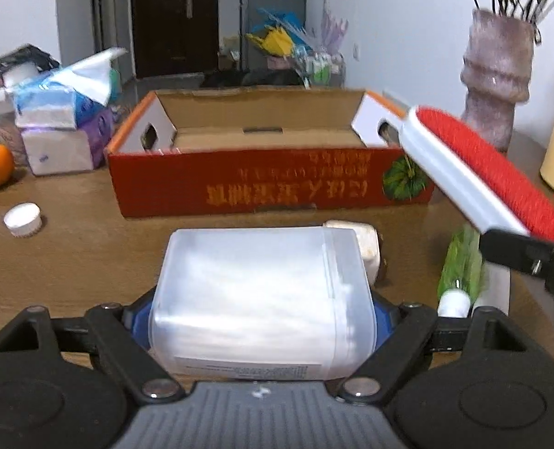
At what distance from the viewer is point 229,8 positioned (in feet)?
12.512

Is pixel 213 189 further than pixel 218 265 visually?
Yes

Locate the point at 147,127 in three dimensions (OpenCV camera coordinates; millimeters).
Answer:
(-155, -115, 382)

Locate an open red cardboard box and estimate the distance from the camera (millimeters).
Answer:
[265,191], 311 millimeters

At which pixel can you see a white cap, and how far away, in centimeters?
(22, 218), 27.7 centimeters

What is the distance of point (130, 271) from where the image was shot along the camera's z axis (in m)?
0.255

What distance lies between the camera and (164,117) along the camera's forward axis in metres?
0.454

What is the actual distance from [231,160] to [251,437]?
25.8cm

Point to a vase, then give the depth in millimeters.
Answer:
(495, 80), 445 millimeters

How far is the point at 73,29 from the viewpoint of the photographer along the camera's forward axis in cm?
213.6

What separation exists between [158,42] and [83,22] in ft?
5.570

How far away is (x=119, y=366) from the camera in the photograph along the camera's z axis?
6.5 cm

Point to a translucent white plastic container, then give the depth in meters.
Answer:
[255,283], 0.124 meters

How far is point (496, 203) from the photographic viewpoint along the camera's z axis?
0.149 m

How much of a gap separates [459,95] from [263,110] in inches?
31.19

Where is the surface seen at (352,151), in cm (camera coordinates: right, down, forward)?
(6.8, -6.4, 29.7)

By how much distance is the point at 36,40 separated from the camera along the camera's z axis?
72.04 inches

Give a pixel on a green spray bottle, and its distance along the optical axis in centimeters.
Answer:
[463, 265], 23.1 centimeters

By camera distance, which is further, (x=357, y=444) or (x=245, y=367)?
(x=245, y=367)

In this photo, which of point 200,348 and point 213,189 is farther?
point 213,189

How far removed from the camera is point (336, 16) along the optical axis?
1.859 m

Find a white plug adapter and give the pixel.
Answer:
(366, 241)

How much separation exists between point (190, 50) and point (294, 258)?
4.687 metres
